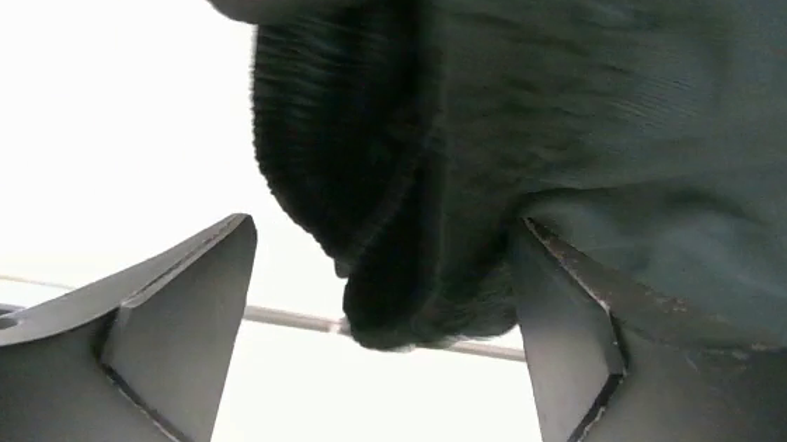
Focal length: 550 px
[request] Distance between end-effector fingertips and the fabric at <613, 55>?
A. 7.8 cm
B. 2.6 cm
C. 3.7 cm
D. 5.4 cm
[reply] A. 7.8 cm
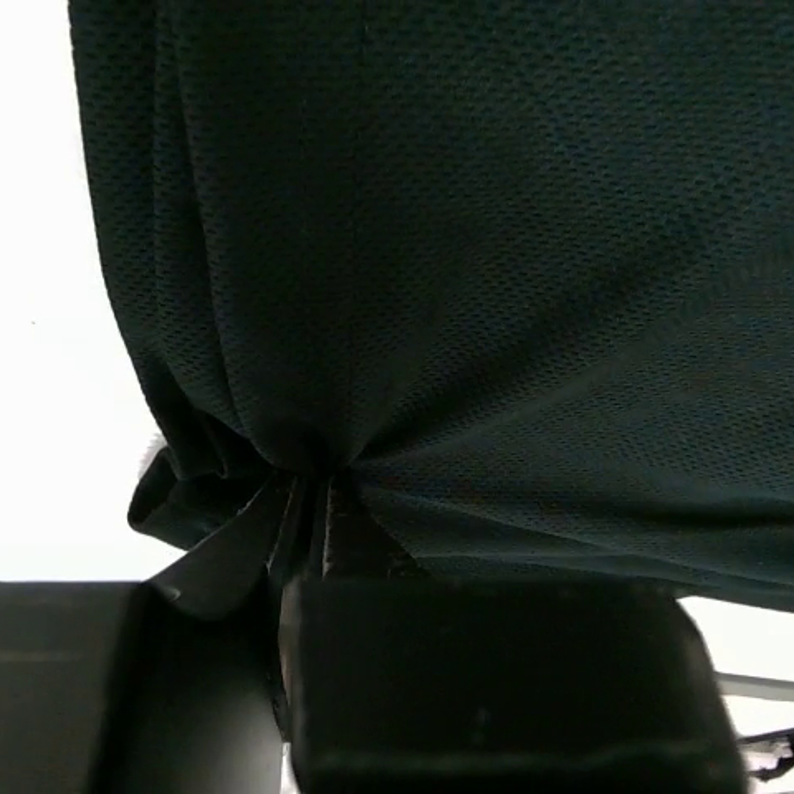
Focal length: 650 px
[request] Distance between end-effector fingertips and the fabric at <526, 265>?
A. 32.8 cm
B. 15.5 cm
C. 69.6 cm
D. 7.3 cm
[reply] D. 7.3 cm
